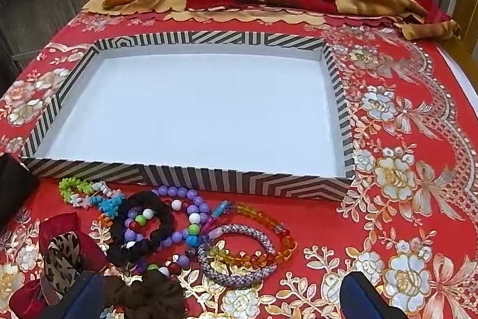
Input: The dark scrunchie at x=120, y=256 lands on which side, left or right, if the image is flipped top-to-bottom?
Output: Left.
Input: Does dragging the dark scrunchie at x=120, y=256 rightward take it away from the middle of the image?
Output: No.
